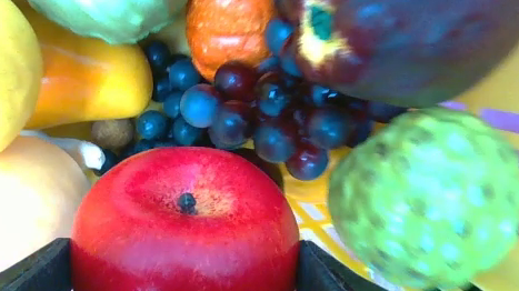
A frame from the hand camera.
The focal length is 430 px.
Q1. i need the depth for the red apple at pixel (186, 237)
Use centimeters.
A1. I'd say 12.0 cm.

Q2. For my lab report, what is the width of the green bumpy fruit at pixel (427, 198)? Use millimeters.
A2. 70 mm wide.

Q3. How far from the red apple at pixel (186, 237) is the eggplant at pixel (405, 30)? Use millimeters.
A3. I'd say 90 mm.

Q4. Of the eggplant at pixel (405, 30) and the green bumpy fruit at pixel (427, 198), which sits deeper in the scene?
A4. That would be the green bumpy fruit.

